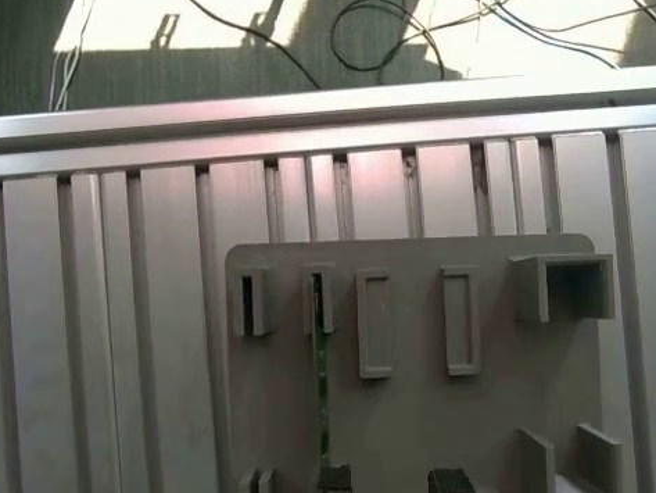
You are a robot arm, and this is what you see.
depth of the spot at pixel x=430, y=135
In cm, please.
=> Roughly 32cm.
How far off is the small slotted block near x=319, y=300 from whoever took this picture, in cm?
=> About 29cm.
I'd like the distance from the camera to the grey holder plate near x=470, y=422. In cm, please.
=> Depth: 30cm.
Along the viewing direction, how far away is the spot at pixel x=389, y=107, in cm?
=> The depth is 32cm.
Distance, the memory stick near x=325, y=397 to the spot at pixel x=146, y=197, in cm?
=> Just about 15cm.
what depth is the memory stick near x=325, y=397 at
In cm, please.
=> It's about 30cm away.
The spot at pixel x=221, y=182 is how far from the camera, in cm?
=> Roughly 32cm.
